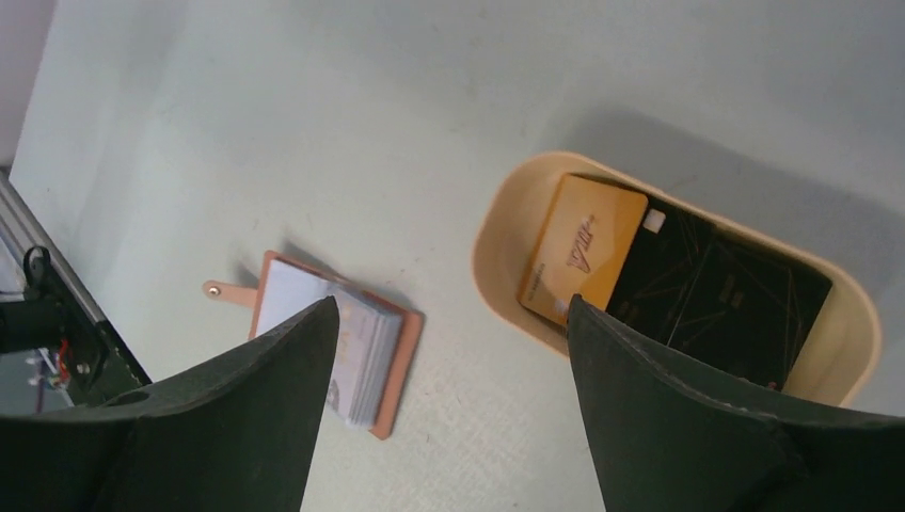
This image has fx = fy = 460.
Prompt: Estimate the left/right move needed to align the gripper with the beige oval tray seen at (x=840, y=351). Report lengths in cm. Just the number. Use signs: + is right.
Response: 17.6

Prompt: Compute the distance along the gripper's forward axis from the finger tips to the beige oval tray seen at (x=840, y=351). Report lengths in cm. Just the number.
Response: 1.5

